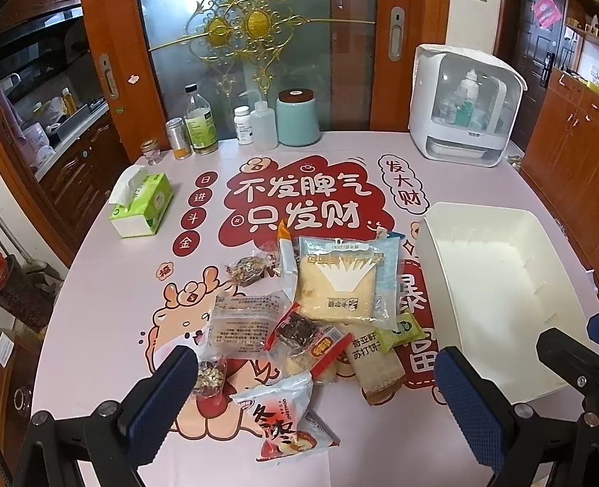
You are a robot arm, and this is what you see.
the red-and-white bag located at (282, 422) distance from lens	9.7 inches.
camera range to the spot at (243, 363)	13.7 inches.
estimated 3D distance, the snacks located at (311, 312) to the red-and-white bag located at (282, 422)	5.9 inches.
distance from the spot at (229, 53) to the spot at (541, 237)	32.4 inches.
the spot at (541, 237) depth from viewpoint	14.5 inches.
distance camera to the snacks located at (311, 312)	14.2 inches.
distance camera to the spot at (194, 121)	25.3 inches.
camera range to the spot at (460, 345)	10.3 inches.
